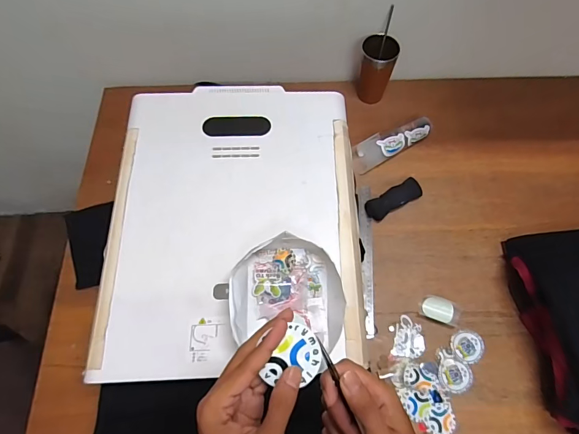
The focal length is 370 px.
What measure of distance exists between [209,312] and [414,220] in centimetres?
47.9

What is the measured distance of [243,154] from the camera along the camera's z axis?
665 mm

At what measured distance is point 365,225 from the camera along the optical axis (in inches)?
31.02

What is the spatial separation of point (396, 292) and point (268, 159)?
1.168 feet

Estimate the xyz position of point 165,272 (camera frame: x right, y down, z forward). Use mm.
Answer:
(-190, 85, 588)

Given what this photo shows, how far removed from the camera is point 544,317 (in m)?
0.619

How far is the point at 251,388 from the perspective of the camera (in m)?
0.348

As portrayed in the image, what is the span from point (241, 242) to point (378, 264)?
0.297 meters

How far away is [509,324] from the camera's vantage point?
69.7 centimetres

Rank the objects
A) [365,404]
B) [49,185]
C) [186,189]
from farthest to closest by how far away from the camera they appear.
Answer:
[49,185], [186,189], [365,404]

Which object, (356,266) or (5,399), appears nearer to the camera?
(356,266)

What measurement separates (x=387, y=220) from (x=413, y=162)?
0.162 m

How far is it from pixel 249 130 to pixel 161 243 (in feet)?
0.823

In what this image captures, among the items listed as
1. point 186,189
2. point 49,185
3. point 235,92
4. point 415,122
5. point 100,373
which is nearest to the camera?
point 100,373

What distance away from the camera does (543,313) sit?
62.1 centimetres

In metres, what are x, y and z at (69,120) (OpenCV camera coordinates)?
(-0.959, -0.424, 1.696)

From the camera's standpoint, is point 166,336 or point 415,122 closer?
point 166,336

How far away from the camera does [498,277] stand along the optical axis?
737 mm

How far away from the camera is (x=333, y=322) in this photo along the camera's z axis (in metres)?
0.547

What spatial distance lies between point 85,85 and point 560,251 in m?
1.839

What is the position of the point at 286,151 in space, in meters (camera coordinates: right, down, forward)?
(-0.005, -0.117, 0.661)

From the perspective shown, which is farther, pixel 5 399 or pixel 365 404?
pixel 5 399

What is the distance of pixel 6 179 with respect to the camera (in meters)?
1.687
